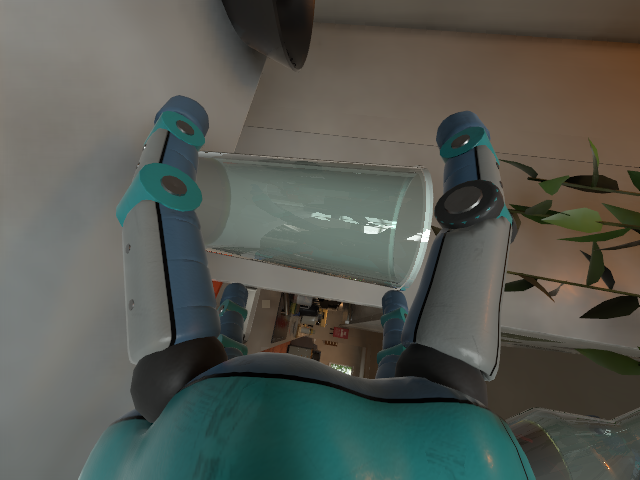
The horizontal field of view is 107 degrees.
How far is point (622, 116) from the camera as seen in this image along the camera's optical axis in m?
0.463

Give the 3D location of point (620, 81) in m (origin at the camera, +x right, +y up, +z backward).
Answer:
(0.626, 0.330, -0.495)

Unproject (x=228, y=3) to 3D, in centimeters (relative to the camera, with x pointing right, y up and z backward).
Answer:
(-6.0, 15.4, -15.5)

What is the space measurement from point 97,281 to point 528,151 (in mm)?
618

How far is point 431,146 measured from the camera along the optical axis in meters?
0.453

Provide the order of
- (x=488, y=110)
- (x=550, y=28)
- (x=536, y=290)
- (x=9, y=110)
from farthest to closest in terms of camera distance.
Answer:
(x=550, y=28)
(x=488, y=110)
(x=536, y=290)
(x=9, y=110)

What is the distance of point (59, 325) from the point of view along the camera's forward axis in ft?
0.292

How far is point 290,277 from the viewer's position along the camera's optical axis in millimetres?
374

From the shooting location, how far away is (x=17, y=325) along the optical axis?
7.7 cm

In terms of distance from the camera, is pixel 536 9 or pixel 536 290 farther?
pixel 536 9

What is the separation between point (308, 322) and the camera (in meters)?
2.972

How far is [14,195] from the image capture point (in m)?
0.072

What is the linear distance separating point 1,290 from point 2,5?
0.080 metres

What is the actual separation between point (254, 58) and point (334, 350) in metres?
9.186

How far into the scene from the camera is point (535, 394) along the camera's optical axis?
1.429 meters

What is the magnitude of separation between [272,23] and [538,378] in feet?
6.841

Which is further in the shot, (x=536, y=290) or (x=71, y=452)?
(x=536, y=290)

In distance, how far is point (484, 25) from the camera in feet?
1.796

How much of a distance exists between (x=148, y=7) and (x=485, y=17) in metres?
0.735

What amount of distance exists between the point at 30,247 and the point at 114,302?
42 millimetres

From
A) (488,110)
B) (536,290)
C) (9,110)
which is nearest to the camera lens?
(9,110)

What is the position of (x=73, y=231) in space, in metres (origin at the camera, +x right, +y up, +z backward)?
(-0.093, 0.003, -0.089)

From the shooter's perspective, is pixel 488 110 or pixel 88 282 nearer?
pixel 88 282
